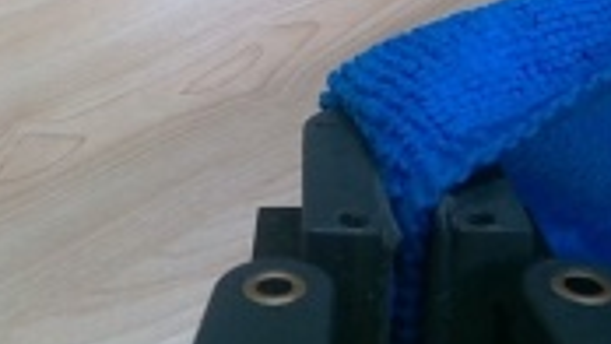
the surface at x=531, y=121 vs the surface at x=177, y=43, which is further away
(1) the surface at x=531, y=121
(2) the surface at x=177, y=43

2

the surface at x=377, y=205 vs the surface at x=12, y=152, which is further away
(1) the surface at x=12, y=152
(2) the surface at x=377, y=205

1

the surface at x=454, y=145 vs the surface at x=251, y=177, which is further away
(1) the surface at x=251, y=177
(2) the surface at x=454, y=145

1

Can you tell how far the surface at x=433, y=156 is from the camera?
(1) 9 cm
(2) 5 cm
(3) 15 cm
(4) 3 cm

1

